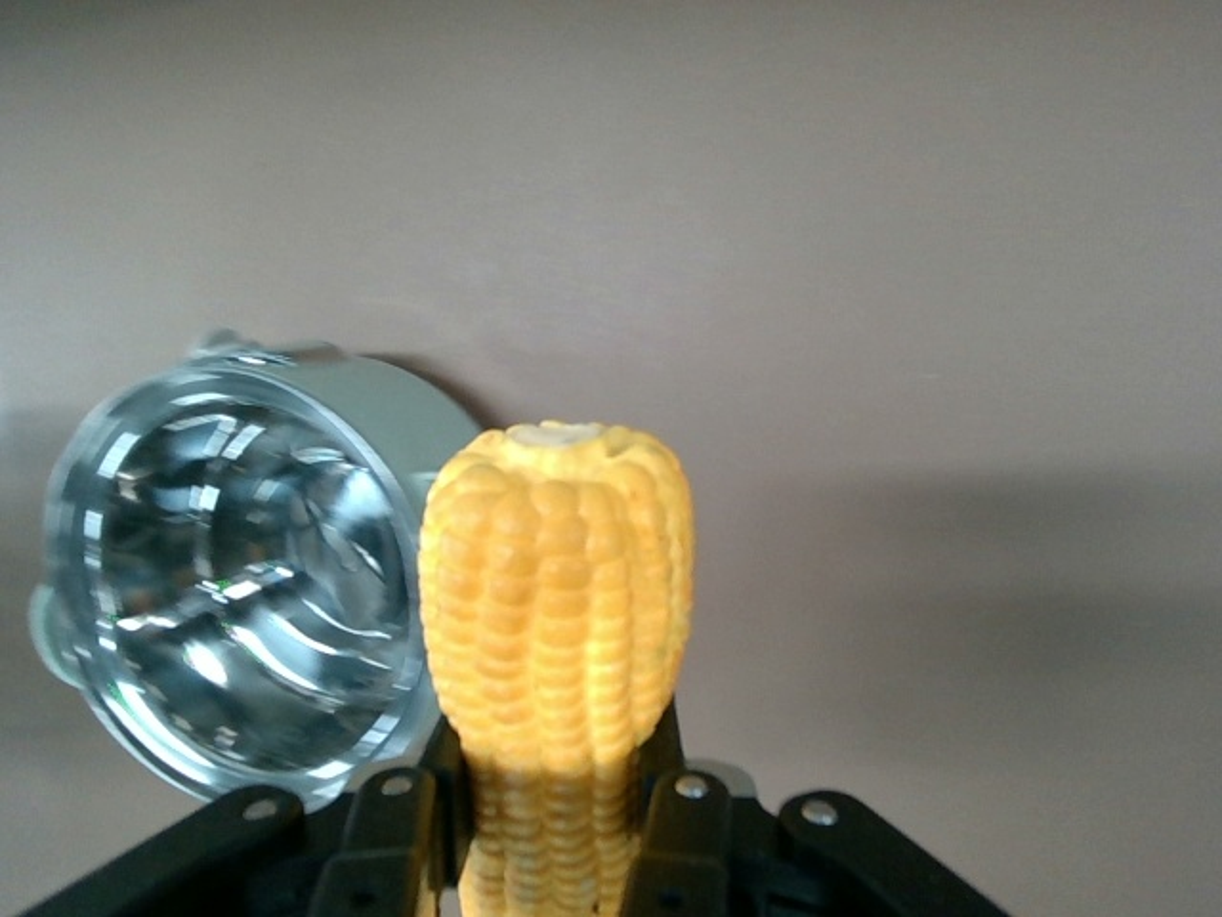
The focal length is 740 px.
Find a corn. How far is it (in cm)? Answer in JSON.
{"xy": [558, 535], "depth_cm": 11.6}
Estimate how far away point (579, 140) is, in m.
0.435
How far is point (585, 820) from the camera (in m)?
0.129
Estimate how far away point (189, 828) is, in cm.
10.5
